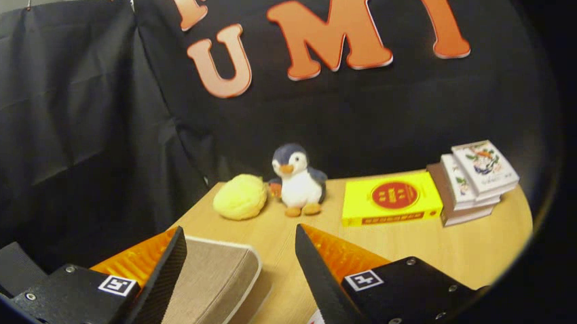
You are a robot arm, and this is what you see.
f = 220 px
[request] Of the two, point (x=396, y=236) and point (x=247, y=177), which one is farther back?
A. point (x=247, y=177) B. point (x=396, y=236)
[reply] A
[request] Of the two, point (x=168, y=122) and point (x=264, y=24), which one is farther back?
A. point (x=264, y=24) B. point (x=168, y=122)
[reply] B
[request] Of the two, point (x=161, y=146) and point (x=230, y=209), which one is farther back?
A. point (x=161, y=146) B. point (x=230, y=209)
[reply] A
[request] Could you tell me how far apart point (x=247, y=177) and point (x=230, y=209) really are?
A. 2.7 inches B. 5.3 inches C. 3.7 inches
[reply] B
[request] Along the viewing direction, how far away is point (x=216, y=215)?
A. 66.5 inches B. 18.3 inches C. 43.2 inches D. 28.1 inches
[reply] D
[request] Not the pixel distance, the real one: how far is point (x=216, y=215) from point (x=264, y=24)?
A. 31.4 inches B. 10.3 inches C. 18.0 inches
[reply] A
